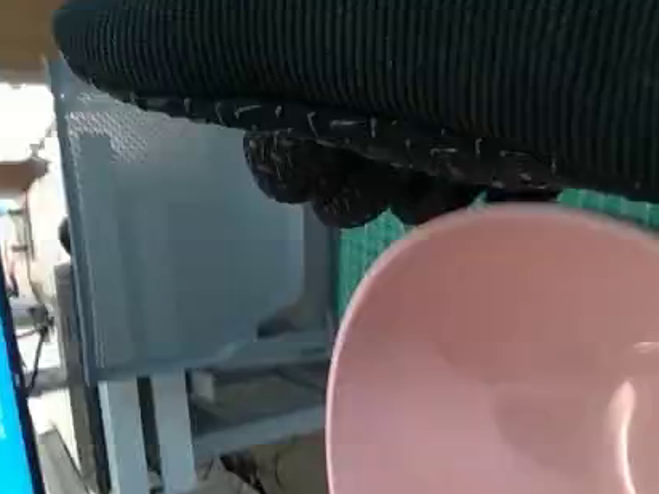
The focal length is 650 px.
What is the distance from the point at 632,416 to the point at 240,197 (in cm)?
79.8

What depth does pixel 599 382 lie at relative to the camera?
5.12 inches

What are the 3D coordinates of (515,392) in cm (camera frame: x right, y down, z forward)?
(4.1, 3.2, 14.0)

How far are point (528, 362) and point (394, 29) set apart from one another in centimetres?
9.1

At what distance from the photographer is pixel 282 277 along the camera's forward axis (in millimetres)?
940

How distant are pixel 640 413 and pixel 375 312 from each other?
0.191 feet

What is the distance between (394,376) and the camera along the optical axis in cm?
14.0

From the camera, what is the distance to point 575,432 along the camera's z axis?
0.451 ft

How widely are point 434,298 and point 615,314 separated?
3.4cm

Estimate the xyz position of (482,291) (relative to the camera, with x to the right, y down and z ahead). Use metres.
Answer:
(0.029, 0.009, 0.122)

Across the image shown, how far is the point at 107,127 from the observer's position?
0.833 metres

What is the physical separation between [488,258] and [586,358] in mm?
36

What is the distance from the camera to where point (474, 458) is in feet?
0.478

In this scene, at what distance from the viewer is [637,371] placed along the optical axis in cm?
12.4

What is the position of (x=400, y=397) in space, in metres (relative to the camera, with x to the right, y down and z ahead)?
(0.016, 0.034, 0.143)

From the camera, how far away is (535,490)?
5.70 inches

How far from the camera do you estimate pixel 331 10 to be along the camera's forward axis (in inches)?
2.62

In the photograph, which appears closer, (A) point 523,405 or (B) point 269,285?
(A) point 523,405

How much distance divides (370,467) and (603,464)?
0.052 metres
